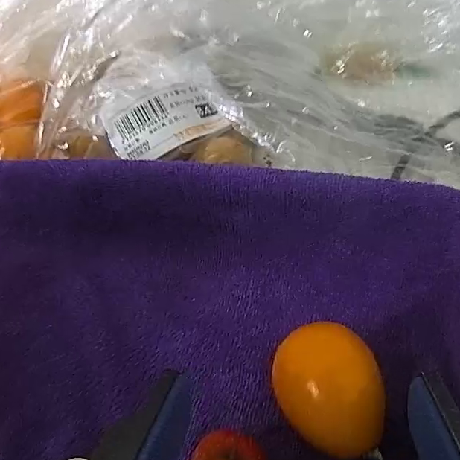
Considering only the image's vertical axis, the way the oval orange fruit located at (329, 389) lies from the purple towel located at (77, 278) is down.
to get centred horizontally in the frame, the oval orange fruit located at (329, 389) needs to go left.
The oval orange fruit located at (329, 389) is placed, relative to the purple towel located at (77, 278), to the right in this shot.
